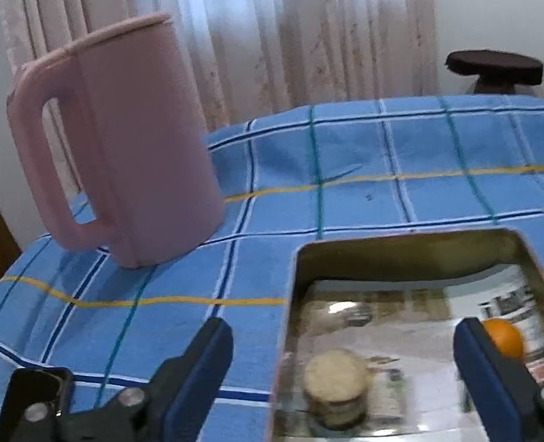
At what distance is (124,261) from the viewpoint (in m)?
0.328

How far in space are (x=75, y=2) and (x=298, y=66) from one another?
0.878 metres

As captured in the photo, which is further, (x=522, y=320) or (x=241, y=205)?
(x=241, y=205)

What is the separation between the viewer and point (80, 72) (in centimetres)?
23.7

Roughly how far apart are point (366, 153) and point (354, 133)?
27 mm

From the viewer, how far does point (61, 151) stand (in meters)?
0.748

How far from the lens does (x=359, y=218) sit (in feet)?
1.044

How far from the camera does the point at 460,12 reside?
6.324 feet

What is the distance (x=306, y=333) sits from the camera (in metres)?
0.223

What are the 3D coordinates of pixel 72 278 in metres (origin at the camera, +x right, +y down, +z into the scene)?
(-0.204, 0.054, 0.321)

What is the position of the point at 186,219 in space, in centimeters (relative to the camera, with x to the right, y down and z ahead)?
(-8.0, -0.2, 32.9)

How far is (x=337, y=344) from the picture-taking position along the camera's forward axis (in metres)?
0.211

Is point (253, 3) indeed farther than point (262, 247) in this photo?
Yes

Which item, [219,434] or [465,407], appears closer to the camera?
[465,407]

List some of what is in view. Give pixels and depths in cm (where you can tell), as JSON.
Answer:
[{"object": "stool", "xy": [493, 67], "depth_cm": 155.9}, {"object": "dark phone", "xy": [33, 395]}, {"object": "tan round fruit", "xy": [336, 386], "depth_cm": 15.7}, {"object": "tall pink jug", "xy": [127, 161], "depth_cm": 28.4}, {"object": "orange", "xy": [504, 338]}, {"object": "shallow metal tray", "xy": [405, 241], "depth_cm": 21.8}]

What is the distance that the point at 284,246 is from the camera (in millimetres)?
305

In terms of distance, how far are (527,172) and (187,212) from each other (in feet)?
1.154

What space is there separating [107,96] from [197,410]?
251mm
